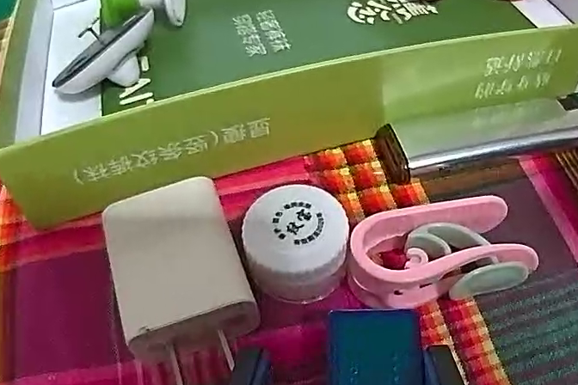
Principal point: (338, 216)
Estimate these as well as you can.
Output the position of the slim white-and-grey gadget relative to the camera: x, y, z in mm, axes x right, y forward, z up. (-81, 163, 59)
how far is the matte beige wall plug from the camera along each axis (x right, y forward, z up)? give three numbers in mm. (-38, 121, -10)
